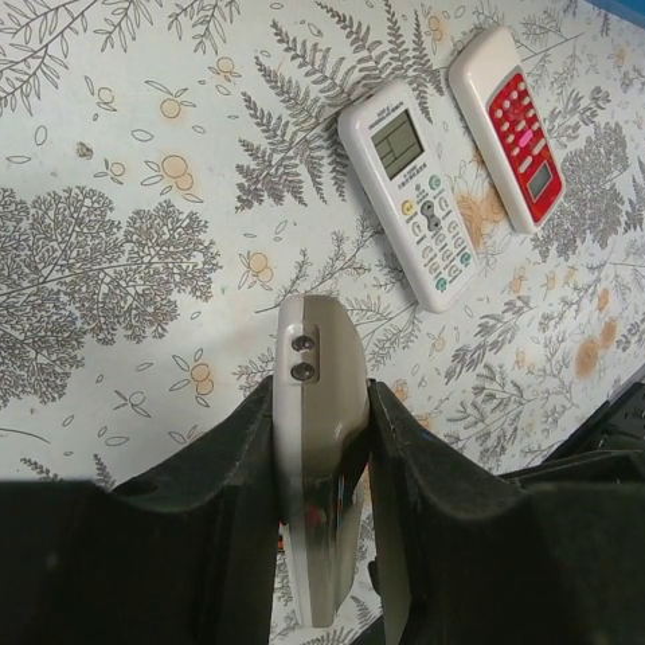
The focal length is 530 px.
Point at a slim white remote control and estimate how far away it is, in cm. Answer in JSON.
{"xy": [383, 133], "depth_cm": 27.2}
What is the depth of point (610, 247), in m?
0.473
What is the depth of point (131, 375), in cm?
23.5
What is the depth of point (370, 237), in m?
0.303
